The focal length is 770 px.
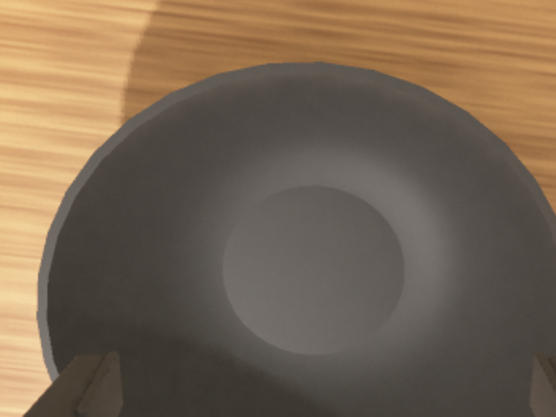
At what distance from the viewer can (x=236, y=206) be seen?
272mm

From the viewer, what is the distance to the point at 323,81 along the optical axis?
0.727ft

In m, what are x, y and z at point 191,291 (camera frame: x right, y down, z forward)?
(-0.031, 0.030, 0.282)

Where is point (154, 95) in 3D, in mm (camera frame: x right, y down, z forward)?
(-42, -38, 267)

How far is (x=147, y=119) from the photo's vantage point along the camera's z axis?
21.7cm

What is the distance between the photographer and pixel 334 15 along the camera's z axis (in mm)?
254

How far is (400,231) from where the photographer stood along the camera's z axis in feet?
0.886

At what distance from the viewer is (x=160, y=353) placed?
0.277 m

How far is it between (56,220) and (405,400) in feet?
0.451

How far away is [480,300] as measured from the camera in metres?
0.262

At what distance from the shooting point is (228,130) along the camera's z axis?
0.815ft
